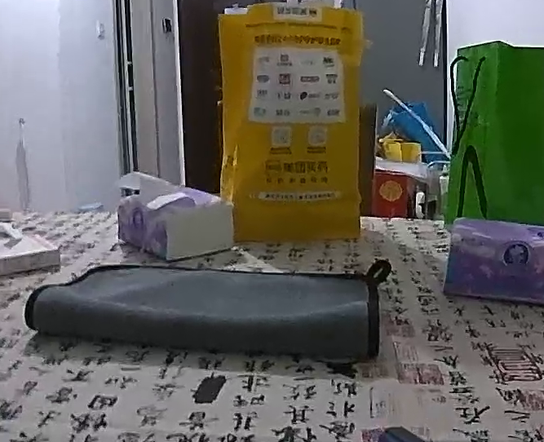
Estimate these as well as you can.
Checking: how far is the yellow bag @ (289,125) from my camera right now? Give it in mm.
736 millimeters.
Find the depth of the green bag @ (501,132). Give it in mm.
698 millimeters.
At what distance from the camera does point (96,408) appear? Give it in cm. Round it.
37 centimeters.
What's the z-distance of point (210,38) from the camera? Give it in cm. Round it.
488 centimeters.
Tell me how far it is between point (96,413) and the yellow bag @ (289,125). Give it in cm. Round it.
46 centimeters.
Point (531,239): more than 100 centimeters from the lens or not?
No.
